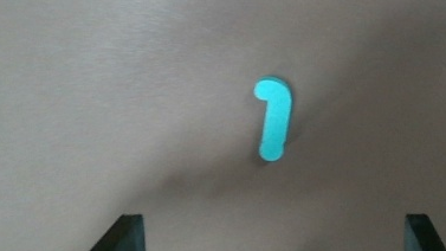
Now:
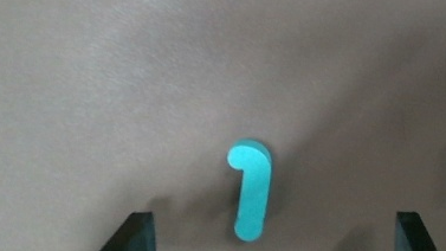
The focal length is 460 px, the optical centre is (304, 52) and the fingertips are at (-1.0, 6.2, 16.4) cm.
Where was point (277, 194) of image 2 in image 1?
[296, 125]
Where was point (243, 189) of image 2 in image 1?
[267, 117]
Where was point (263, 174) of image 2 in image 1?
[284, 105]
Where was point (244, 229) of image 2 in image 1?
[267, 151]
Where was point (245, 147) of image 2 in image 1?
[269, 81]
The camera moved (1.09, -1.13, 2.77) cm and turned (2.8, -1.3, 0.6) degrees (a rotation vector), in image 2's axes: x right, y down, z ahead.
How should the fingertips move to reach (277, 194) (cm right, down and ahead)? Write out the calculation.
In image 1: (296, 125)
Lens distortion: small
Without the rotation = (296, 125) rotated by (-2.8, 1.3, -0.6) degrees = (307, 148)
Parallax in y = 148 − 194 = -46 px
Pixels from centre = 148 − 52 = 96 px
Depth = (focal length × move down − pixels from centre × move ahead) ÷ parallax = (460 × (-1.13) − 96 × 2.77) ÷ (-46) = (-519.8 − 265.92) ÷ (-46) = -785.72 ÷ (-46) = 17.1 cm
Right of the camera = (x − centre x) × depth ÷ focal length = (277 − 304) × 17.1 ÷ 460 = -1.0 cm
Down from the camera = (y − centre y) × depth ÷ focal length = (194 − 52) × 17.1 ÷ 460 = 5.3 cm
Offset = (right, down, depth) − fingertips = (-1.0, 5.3, 17.1) − (-1.0, 6.2, 16.4) = (0.0, -0.9, 0.7) cm
If I closed now, would that point be between the fingertips? maybe
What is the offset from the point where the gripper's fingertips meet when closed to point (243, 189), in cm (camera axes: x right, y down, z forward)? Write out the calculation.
In image 1: (267, 117)
Lens distortion: small
Without the rotation = (267, 117) rotated by (-2.8, 1.3, -0.6) degrees = (278, 140)
Parallax in y = 140 − 189 = -49 px
Pixels from centre = 140 − 52 = 88 px
Depth = (focal length × move down − pixels from centre × move ahead) ÷ parallax = (460 × (-1.13) − 88 × 2.77) ÷ (-49) = (-519.8 − 243.76) ÷ (-49) = -763.56 ÷ (-49) = 15.6 cm
Right of the camera = (x − centre x) × depth ÷ focal length = (243 − 304) × 15.6 ÷ 460 = -2.1 cm
Down from the camera = (y − centre y) × depth ÷ focal length = (189 − 52) × 15.6 ÷ 460 = 4.6 cm
Offset = (right, down, depth) − fingertips = (-2.1, 4.6, 15.6) − (-1.0, 6.2, 16.4) = (-1.1, -1.6, -0.8) cm
If I closed now, would that point be between the fingertips? maybe
